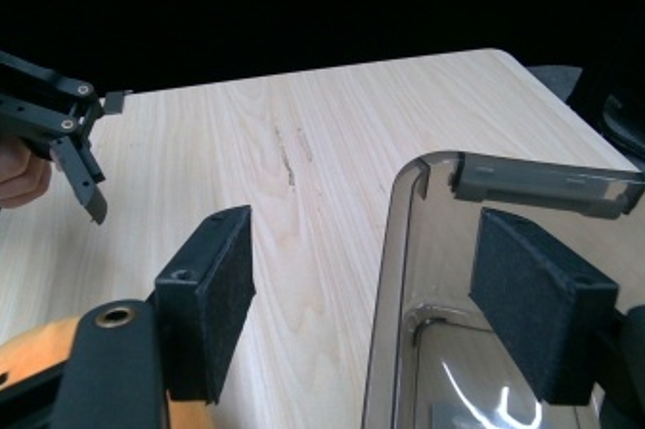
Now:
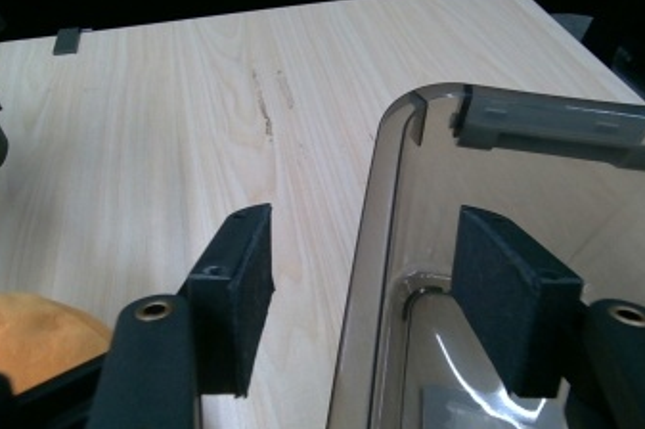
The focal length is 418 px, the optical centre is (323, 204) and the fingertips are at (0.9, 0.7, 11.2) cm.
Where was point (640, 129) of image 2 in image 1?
[601, 185]
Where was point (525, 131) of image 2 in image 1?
[509, 187]
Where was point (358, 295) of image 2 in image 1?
[382, 313]
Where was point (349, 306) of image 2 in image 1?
[376, 326]
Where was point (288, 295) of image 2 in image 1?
[313, 326]
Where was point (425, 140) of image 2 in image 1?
[429, 195]
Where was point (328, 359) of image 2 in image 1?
[349, 379]
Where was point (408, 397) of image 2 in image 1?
[419, 412]
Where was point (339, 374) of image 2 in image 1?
[369, 388]
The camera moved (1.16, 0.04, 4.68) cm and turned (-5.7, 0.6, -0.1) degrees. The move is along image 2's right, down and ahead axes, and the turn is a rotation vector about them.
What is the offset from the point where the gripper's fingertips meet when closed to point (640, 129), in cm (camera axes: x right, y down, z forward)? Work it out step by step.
Same point in image 1: (601, 185)
Lens distortion: small
Without the rotation = (601, 185) rotated by (5.7, -0.6, 0.1) degrees = (597, 144)
Disparity in x = 597 − 640 = -43 px
Pixels from centre = 597 − 323 = 274 px
Depth = (focal length × move right − pixels from centre × move ahead) / disparity = (418 × 1.16 − 274 × 4.68) / (-43) = (484.88 − 1282.32) / (-43) = -797.44 / (-43) = 18.5 cm
Right of the camera ≈ 14.2 cm
Down from the camera ≈ -3.4 cm
Offset = (right, down, depth) − fingertips = (14.2, -3.4, 18.5) − (0.9, 0.7, 11.2) = (13.3, -4.1, 7.3) cm
Would the fingertips close on that exact spot? no
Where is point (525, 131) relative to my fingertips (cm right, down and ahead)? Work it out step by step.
Same point in image 1: (509, 187)
Lens distortion: small
Without the rotation = (509, 187) rotated by (5.7, -0.6, 0.1) degrees = (505, 146)
Disparity in x = 505 − 525 = -20 px
Pixels from centre = 505 − 323 = 182 px
Depth = (focal length × move right − pixels from centre × move ahead) / disparity = (418 × 1.16 − 182 × 4.68) / (-20) = (484.88 − 851.76) / (-20) = -366.88 / (-20) = 18.3 cm
Right of the camera = (x − centre x) × depth / focal length = (525 − 323) × 18.3 / 418 = 8.8 cm
Down from the camera = (y − centre y) × depth / focal length = (131 − 204) × 18.3 / 418 = -3.2 cm
Offset = (right, down, depth) − fingertips = (8.8, -3.2, 18.3) − (0.9, 0.7, 11.2) = (7.9, -3.9, 7.1) cm
Would the fingertips close on that exact spot? no
